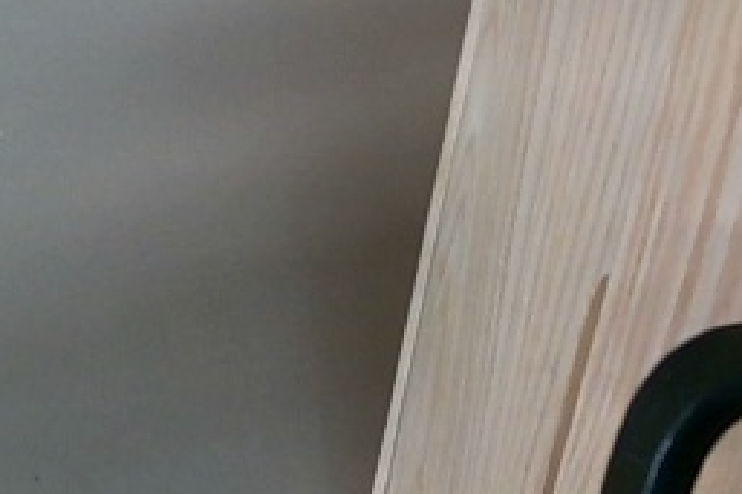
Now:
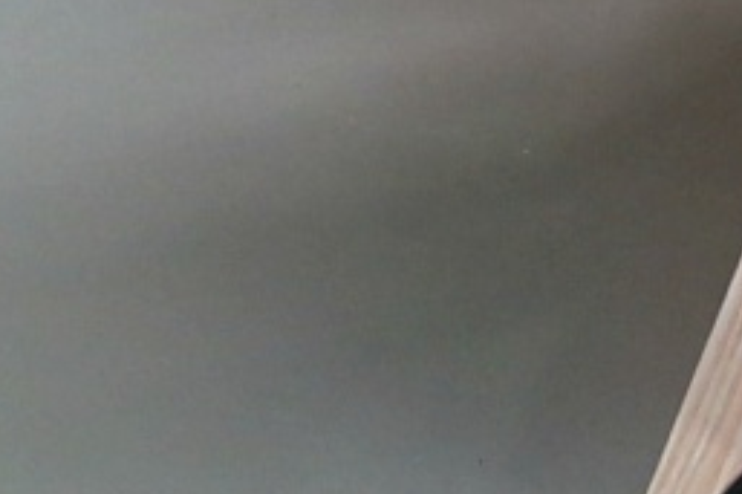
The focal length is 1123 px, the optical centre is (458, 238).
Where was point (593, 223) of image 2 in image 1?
[95, 205]
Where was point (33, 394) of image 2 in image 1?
out of view
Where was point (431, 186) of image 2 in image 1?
out of view
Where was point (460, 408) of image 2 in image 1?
out of view
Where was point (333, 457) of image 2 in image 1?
out of view
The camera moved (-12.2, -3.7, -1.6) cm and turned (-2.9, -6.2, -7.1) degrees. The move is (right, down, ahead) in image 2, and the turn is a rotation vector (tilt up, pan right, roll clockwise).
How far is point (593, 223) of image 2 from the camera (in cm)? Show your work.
Match in image 1: (95, 205)
Lens distortion: small
Without the rotation = (95, 205) rotated by (2.9, 6.2, 7.1) degrees = (234, 114)
Shift in x = 234 - 593 = -359 px
Pixels from centre = 234 - 458 = -224 px
Depth = (focal length * move right - pixels from centre * move ahead) / shift = (1123 * (-12.2) - (-224) * (-1.6)) / (-359) = (-13700.6 - 358.4) / (-359) = -14059 / (-359) = 39.2 cm
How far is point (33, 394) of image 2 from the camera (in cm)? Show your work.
Match in image 1: out of view, so can't triangulate
Depth ~ 39.2 cm
